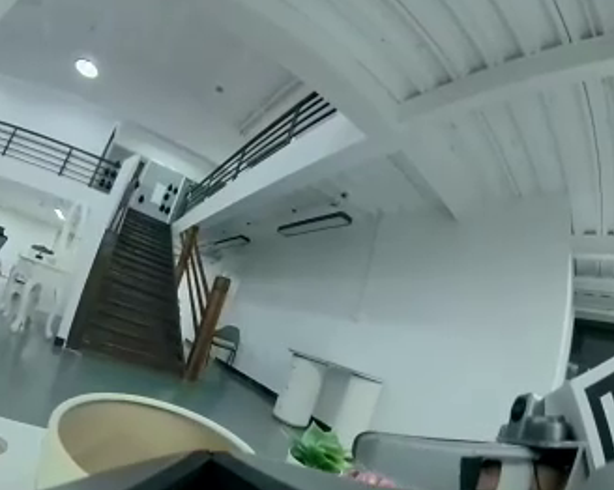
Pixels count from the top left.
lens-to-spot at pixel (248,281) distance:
15ft
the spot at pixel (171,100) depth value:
16ft
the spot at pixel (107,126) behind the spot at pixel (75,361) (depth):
10ft
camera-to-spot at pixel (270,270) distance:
14ft
